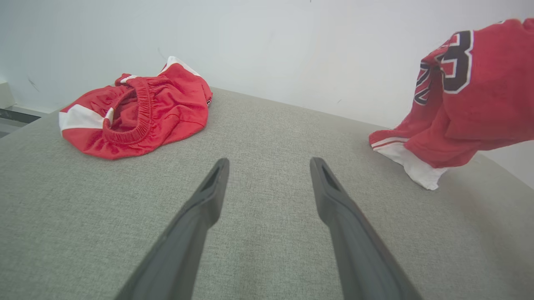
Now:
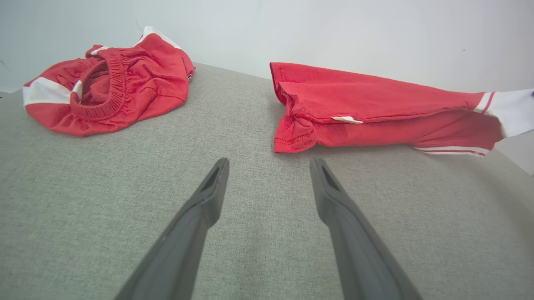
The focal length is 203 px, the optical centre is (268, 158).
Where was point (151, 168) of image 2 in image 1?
[174, 190]
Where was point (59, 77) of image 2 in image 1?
[93, 104]
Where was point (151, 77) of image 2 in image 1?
[174, 104]
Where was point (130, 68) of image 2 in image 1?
[156, 96]
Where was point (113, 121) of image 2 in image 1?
[141, 146]
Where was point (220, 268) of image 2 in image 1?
[239, 289]
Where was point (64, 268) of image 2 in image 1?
[96, 284]
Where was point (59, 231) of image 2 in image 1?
[92, 248]
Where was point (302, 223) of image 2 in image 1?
[315, 246]
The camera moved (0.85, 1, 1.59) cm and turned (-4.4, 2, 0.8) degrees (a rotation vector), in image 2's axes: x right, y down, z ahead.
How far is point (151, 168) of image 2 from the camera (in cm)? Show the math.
Same point in image 1: (174, 190)
Lens distortion: small
Without the rotation = (174, 190) rotated by (4.4, -2, -0.8) degrees = (167, 176)
Shift in x = 167 - 151 = 16 px
Pixels from centre = 167 - 268 = -101 px
Depth = (focal length · move right - pixels from centre · move ahead) / shift = (203 · 0.85 - (-101) · 1.59) / 16 = (172.55 - (-160.59)) / 16 = 333.14 / 16 = 20.8 cm
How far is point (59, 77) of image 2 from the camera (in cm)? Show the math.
Same point in image 1: (93, 104)
Lens distortion: too large to triangulate
Estimated depth ≈ 22.5 cm
